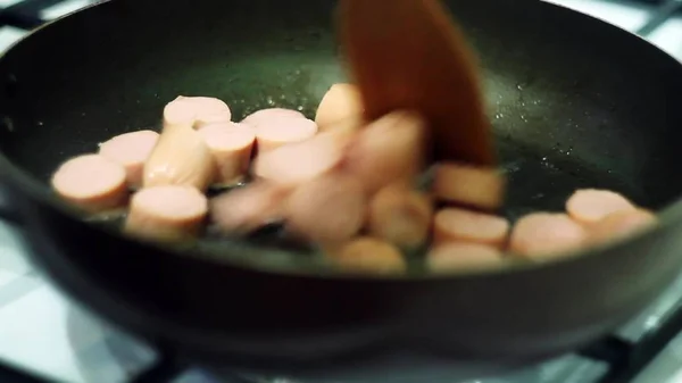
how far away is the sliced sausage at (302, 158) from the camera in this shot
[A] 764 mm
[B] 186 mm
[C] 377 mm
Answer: C
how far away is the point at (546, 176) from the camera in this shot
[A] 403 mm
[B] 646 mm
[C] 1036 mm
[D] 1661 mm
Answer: A
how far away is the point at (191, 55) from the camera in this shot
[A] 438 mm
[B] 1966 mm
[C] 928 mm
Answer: A
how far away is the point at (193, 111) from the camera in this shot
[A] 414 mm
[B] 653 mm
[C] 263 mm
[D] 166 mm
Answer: A
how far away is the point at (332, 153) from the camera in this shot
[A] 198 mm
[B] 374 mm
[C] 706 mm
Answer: B
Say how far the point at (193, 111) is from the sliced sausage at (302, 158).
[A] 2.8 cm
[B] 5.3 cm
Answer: B
